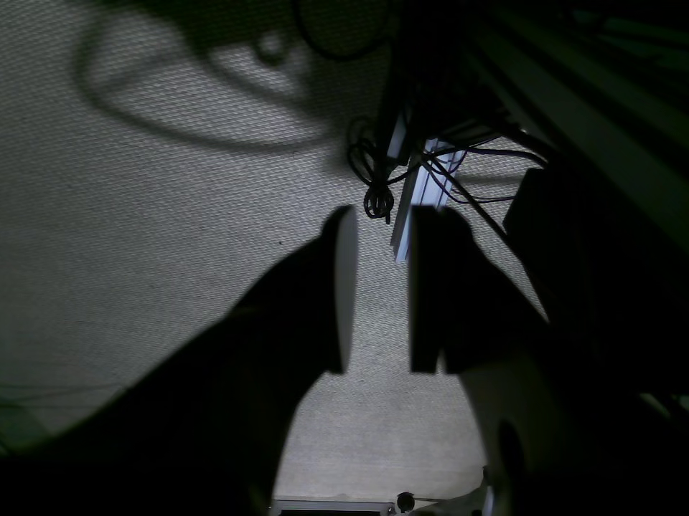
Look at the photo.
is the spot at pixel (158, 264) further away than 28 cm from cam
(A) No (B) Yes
B
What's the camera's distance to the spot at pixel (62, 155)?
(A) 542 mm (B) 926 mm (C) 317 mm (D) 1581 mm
A
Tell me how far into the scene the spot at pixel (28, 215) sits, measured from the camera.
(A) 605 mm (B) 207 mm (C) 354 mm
A
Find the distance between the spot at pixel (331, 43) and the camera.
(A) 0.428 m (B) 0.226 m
A
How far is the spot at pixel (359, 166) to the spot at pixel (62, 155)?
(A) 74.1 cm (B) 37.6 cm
B
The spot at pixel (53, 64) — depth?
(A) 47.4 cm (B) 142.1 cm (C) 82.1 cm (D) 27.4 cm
A
